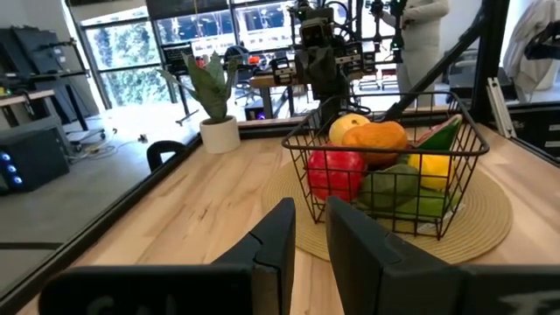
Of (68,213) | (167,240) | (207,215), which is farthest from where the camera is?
(68,213)

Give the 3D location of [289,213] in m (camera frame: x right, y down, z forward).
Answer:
(0.002, 0.017, 0.088)

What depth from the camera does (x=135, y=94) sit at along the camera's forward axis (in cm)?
480.8

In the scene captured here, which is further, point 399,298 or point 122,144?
point 122,144

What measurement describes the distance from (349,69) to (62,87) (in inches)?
184.37

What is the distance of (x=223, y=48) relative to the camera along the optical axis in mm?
4390

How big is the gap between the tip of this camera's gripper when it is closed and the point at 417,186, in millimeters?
251

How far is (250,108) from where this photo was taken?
9.437 ft

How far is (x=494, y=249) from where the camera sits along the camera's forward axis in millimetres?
319

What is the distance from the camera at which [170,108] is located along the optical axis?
4909 mm

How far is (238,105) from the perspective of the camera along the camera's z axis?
3541 millimetres

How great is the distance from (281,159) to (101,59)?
17.216 feet

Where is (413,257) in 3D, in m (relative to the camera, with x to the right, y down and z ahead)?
(0.028, 0.021, 0.061)

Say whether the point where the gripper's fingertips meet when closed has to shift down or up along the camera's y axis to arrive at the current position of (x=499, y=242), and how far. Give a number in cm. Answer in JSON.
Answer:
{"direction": "down", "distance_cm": 7.7}

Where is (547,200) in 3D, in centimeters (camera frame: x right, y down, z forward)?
(36.4, 5.6, 38.6)

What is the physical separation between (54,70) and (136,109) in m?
1.37

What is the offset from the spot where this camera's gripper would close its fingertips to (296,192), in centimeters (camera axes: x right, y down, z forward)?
(1.3, 3.6, 38.1)

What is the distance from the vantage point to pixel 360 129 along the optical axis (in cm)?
41.4

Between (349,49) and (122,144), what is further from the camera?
(122,144)

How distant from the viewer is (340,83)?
70.6 cm

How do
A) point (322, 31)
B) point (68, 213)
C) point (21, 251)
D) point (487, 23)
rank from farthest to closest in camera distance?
point (68, 213) → point (21, 251) → point (487, 23) → point (322, 31)

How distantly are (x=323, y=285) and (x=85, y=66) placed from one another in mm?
5166

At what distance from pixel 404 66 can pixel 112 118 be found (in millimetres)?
4685

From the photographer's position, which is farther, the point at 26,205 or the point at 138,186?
the point at 26,205

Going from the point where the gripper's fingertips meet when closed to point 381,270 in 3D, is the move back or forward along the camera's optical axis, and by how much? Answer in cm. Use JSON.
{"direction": "back", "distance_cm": 5.2}

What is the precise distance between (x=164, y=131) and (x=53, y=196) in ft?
5.62

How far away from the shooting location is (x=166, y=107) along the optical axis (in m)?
4.92
